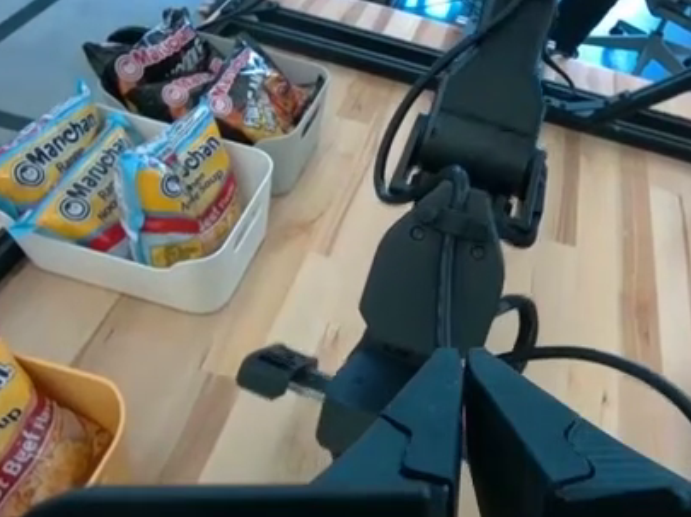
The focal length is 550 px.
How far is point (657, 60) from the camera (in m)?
2.23
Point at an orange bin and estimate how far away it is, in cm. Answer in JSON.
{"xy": [75, 389], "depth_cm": 35.4}
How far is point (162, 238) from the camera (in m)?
0.44
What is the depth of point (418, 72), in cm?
72.9
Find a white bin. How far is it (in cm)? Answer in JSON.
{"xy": [193, 287], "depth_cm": 44.3}
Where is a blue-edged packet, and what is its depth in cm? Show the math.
Pixel: (16, 173)
Endpoints: (19, 131), (55, 181)
Apparent span = sqrt((55 - 19)**2 + (181 - 131)**2) = 62 px
True span ~ 4.5 cm
Distance = focal length * true span / apparent span = 550 * 4.5 / 62 = 39.9 cm
